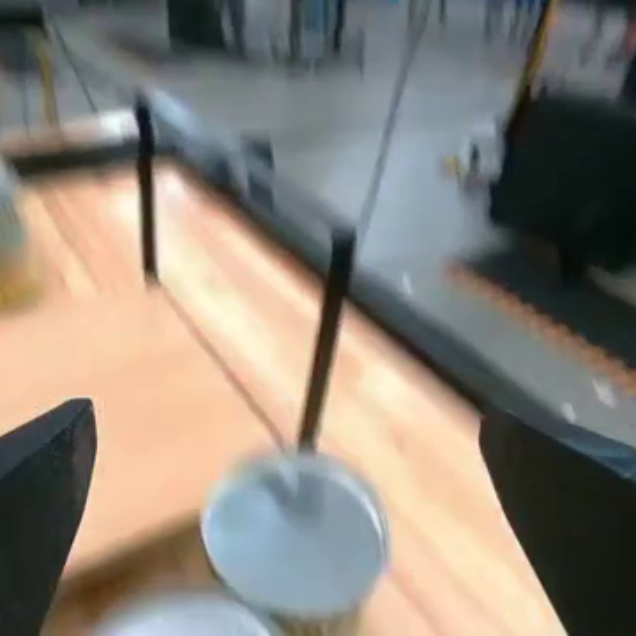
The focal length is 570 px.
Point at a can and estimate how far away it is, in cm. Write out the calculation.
Position in the image: (292, 520)
Endpoints: (223, 480), (370, 591)
Apparent size = √((370 - 223)² + (591 - 480)²) = 184 px
Physical size ≈ 6.5 cm
Distance from the camera = focal length · physical size / apparent size = 570 · 6.5 / 184 = 20.1 cm
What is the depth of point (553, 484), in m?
0.086
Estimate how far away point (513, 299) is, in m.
1.947
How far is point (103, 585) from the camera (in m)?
0.278
